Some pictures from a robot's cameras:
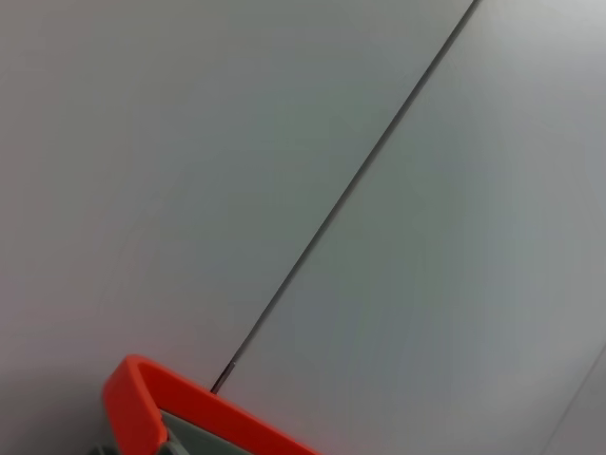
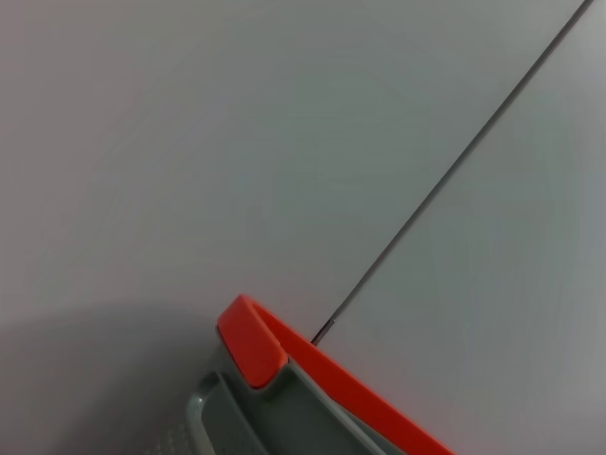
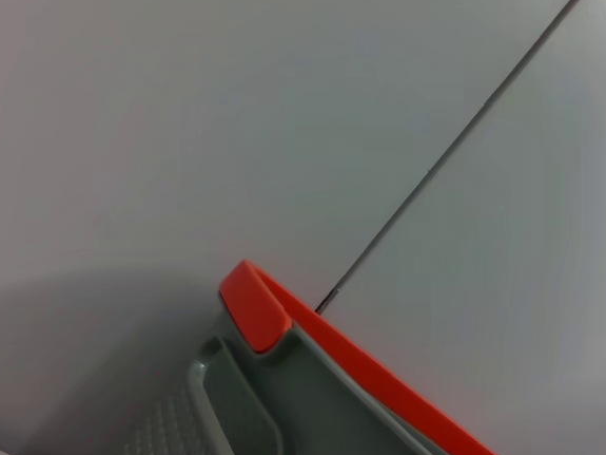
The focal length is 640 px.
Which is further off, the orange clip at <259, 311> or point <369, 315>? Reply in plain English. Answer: That would be point <369, 315>.
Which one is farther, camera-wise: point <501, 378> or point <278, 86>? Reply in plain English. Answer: It's point <501, 378>.
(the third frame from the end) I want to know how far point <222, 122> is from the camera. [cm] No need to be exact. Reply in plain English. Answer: It's roughly 46 centimetres from the lens.
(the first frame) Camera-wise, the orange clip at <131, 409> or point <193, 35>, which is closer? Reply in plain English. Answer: The orange clip at <131, 409> is nearer the lens.
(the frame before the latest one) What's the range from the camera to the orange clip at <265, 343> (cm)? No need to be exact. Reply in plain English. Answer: That's 33 centimetres.
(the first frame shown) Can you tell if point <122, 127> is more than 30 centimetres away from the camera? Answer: Yes.
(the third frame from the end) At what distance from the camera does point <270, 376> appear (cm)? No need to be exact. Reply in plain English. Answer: 51 centimetres from the camera.
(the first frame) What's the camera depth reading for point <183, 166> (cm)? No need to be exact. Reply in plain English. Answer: 45 centimetres or so.
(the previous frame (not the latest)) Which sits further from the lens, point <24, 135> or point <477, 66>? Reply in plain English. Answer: My answer is point <477, 66>.
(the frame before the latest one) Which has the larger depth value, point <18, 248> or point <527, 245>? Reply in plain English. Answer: Point <527, 245> is further.
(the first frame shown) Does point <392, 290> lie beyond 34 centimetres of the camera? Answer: Yes.
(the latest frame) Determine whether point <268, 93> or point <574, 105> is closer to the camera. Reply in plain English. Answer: The nearer one is point <268, 93>.
